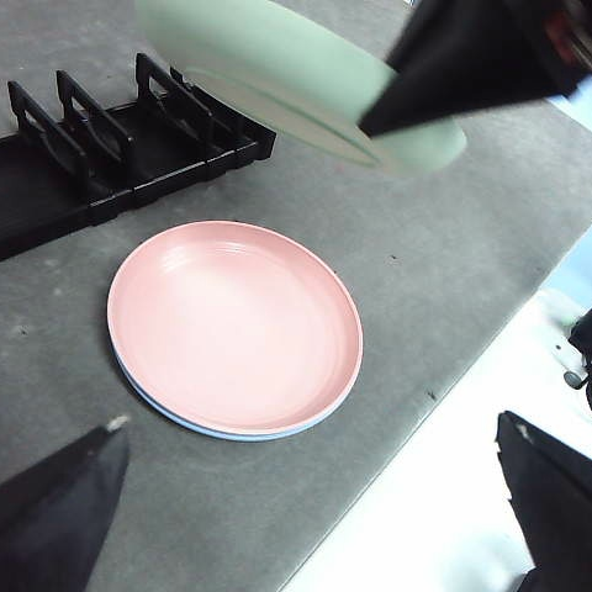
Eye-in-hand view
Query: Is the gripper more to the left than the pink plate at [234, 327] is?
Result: nope
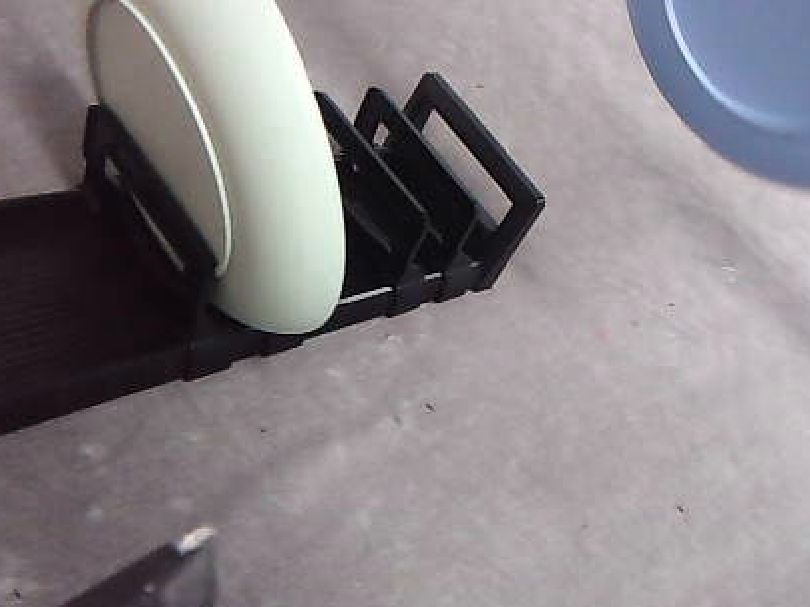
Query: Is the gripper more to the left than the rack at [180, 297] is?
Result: nope
